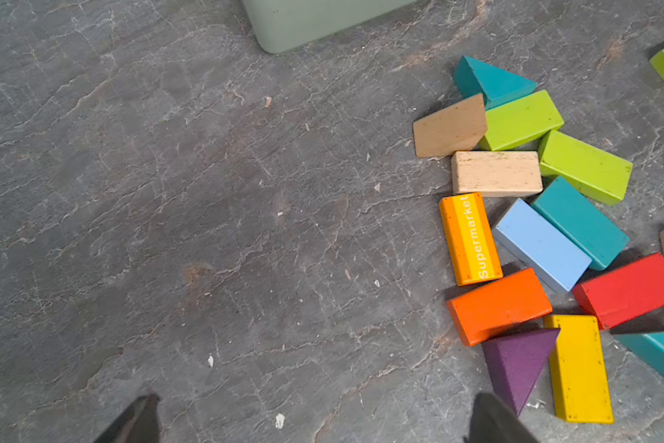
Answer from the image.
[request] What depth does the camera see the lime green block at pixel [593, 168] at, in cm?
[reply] Roughly 30.0 cm.
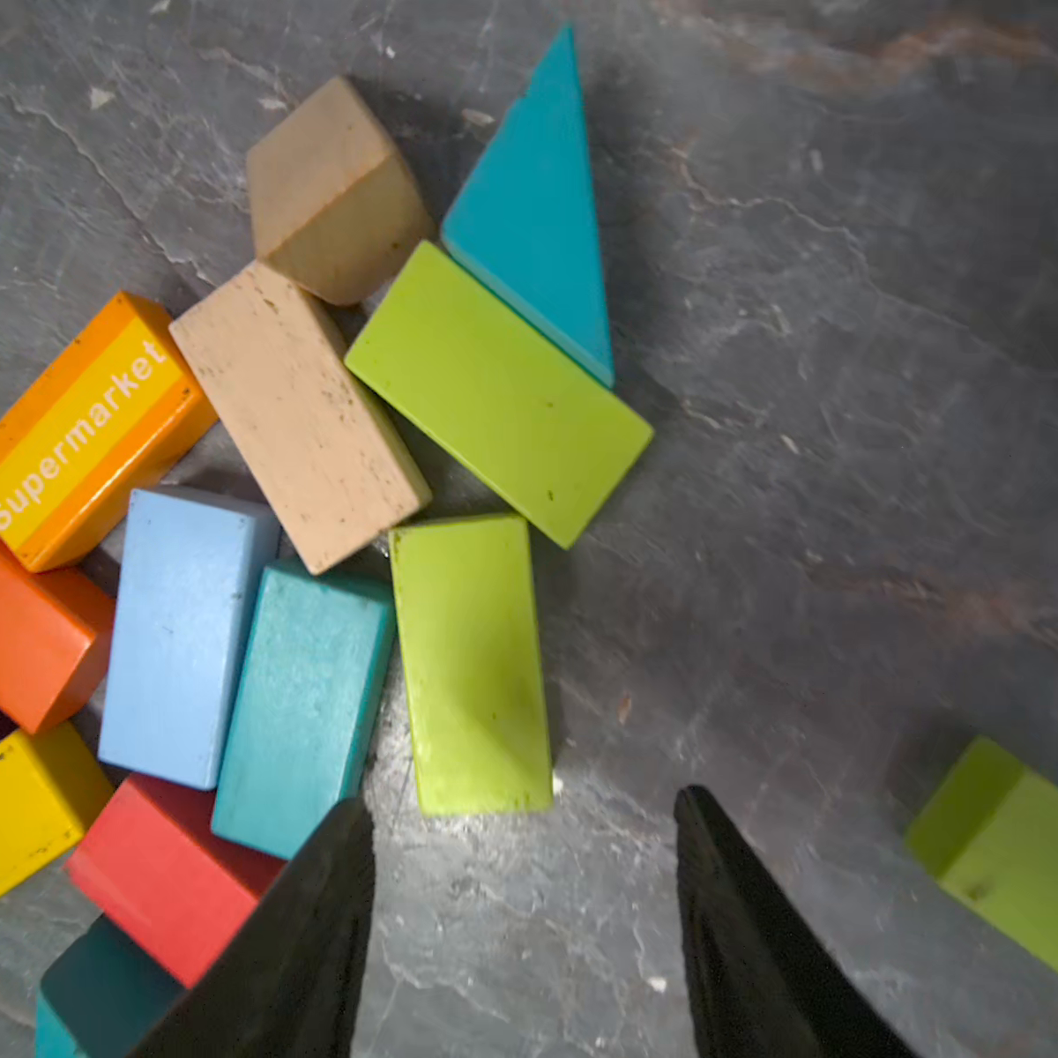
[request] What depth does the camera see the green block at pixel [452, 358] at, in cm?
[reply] Roughly 12.2 cm.
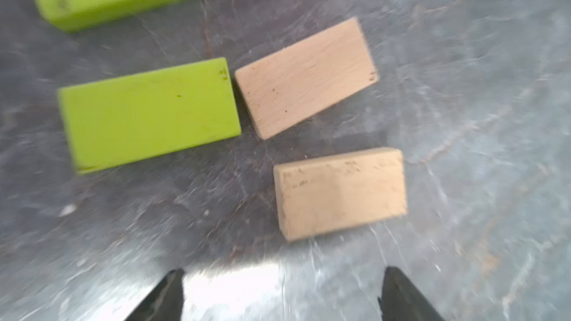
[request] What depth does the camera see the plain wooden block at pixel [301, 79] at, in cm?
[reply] Roughly 12.3 cm.
